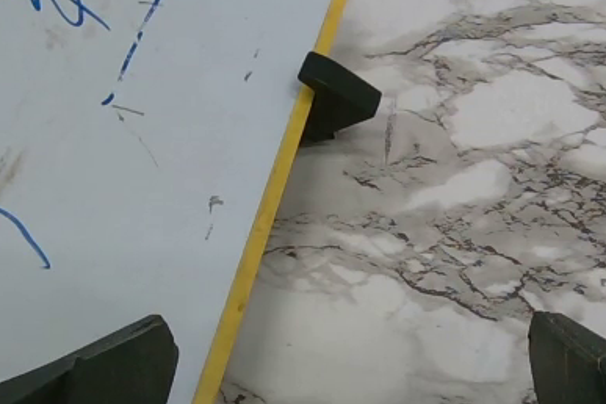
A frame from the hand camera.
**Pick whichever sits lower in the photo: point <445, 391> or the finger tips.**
point <445, 391>

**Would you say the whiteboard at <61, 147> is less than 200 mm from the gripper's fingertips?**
yes

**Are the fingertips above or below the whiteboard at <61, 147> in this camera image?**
below

